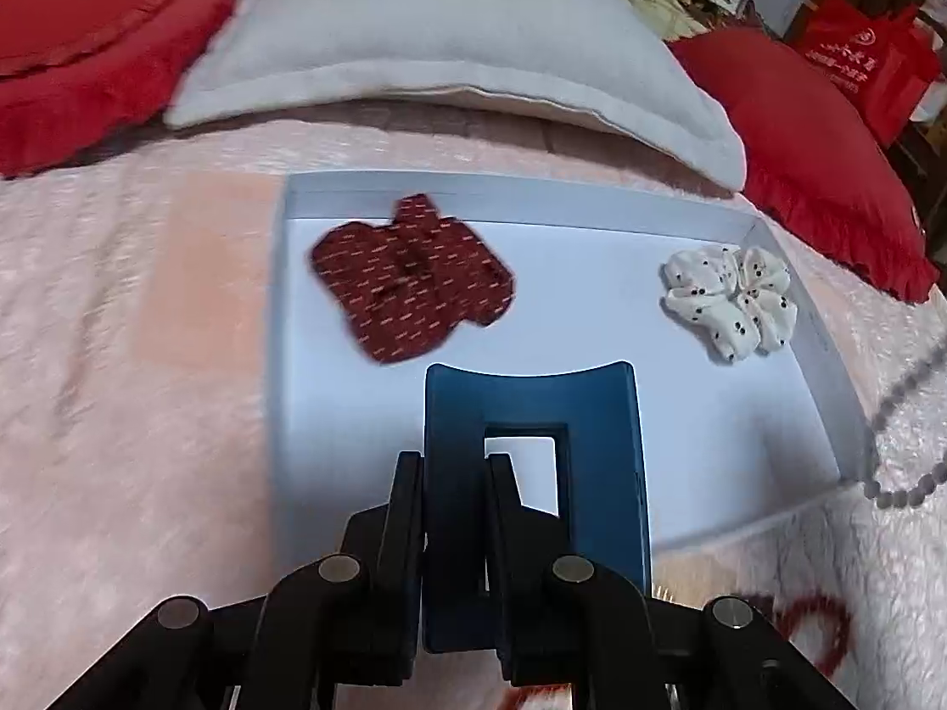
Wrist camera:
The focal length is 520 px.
To slide the dark red scrunchie at x=411, y=276 toward the white dotted scrunchie at x=733, y=298, which way should I push it, left or right, from the camera's view?
1: right
2: left
Answer:
1
Using only one horizontal arrow key, which one, right or left, walks a crosshair from the dark red scrunchie at x=411, y=276 onto the white dotted scrunchie at x=733, y=298?
1: right
2: left
Answer:
1
To slide the shallow white tray at x=809, y=378 away from the centre of the photo, which side of it should you push on, left or right?
1: right
2: left
Answer:
2
Would the shallow white tray at x=809, y=378 be right of centre in a horizontally flipped copy of this image?
1: no
2: yes
Answer:
1
